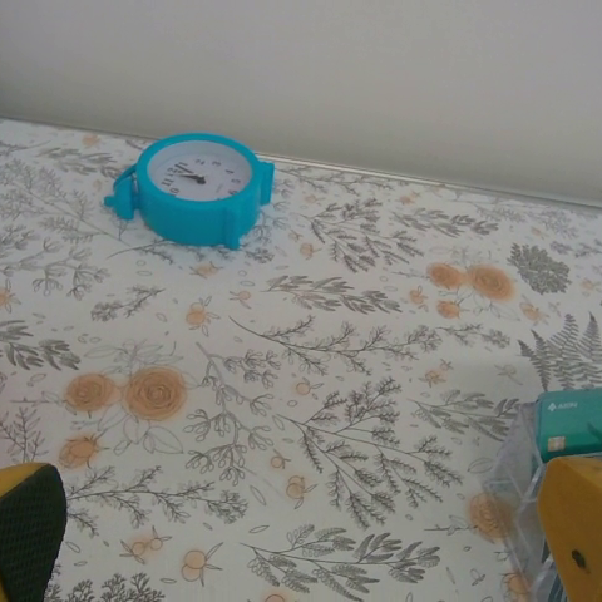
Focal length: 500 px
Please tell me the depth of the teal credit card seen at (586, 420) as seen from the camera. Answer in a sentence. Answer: Seen from the camera, the teal credit card seen at (586, 420) lies at a depth of 10.9 inches.
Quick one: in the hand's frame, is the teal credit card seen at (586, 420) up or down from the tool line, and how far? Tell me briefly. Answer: It's 4.2 inches down in the gripper's frame.
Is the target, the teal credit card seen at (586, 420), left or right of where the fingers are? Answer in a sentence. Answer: In the photo, the teal credit card seen at (586, 420) is found to the right of the gripper.
